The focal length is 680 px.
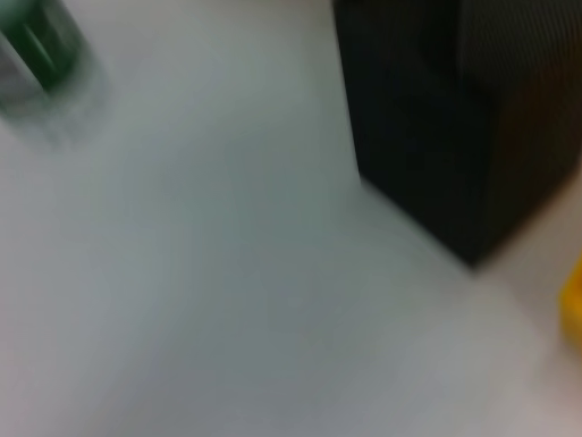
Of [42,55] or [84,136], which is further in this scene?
[84,136]

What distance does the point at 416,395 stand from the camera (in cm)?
28.4

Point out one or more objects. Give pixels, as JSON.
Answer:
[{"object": "pen holder", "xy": [479, 93]}]

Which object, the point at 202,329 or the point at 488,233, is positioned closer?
the point at 488,233

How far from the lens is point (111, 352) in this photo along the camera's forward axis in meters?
0.320

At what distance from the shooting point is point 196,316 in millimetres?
319

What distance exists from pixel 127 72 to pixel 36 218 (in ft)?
0.315

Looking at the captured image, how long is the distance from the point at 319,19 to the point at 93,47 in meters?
0.133

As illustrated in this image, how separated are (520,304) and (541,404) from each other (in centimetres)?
4.2

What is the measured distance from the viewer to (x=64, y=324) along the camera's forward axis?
0.331 m

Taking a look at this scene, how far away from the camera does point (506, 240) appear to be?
0.289m

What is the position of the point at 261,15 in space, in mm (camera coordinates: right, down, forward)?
(-17, -115, 389)

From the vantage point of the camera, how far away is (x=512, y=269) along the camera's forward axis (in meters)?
0.300

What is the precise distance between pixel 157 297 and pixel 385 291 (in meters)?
0.107

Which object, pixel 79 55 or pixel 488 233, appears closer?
pixel 488 233

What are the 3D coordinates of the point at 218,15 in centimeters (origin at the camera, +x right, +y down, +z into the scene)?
(-4.2, -11.7, 39.5)

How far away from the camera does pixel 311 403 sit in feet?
0.956

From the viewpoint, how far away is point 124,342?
1.053ft
